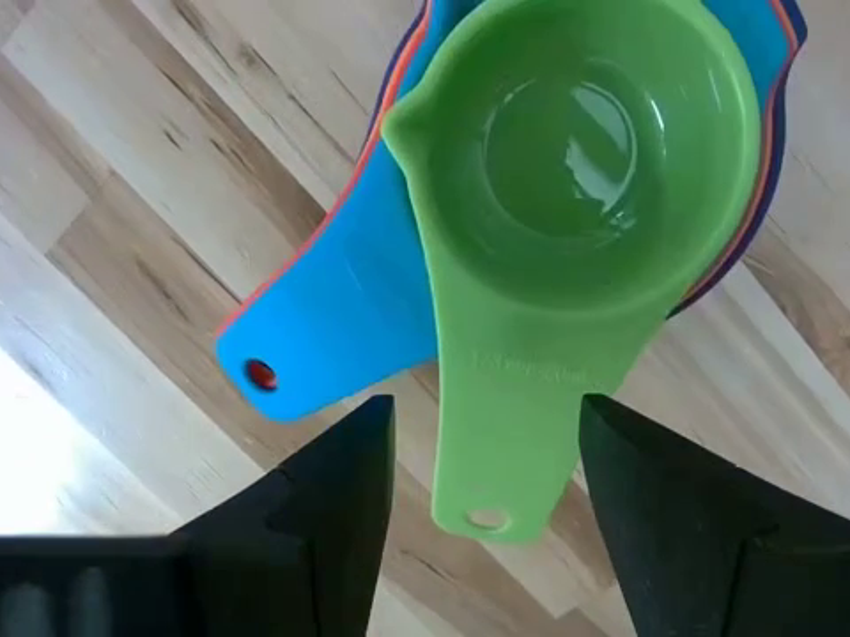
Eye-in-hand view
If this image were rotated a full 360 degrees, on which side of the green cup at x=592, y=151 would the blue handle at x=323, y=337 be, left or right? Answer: Left.
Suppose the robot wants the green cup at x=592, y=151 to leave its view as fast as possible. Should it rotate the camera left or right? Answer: Left.
